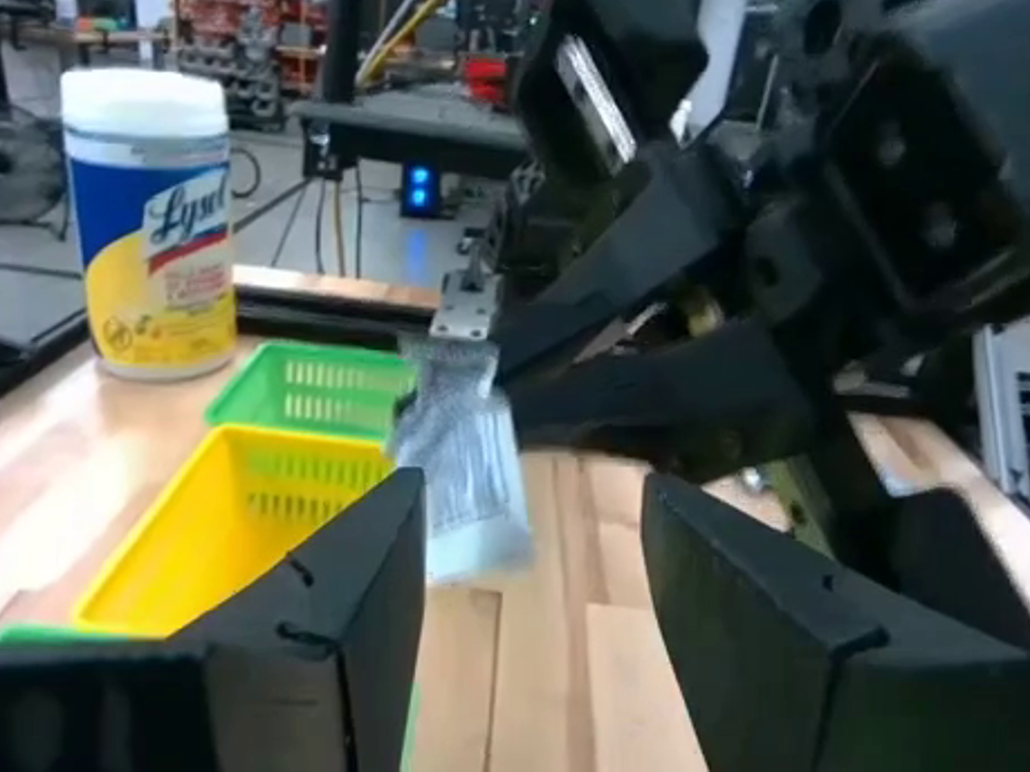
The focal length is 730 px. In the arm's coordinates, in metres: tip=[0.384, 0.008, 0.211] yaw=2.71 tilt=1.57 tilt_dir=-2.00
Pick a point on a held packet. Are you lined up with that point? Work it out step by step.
Held packet: at (465, 454)
Spot straight below the gripper: (533, 559)
Error right in the picture: about -0.012 m
Error up in the picture: about 0.019 m
Picture right, in the arm's axes = (cos(yaw), sin(yaw)) = (cos(2.71), sin(2.71)) = (-0.908, 0.418)
Picture up, in the arm's axes = (-sin(yaw), cos(yaw)) = (-0.418, -0.908)
Move = error right * picture right + error up * picture up = -0.012 * (-0.908, 0.418) + 0.019 * (-0.418, -0.908) = (0.003, -0.022) m
Goal = tip + move = (0.384, 0.008) + (0.003, -0.022) = (0.387, -0.014) m
Length of the move = sqrt(0.003^2 + (-0.022)^2) = 0.022 m
Lined up (within 0.02 m)? 0.022 >= 0.02, so no
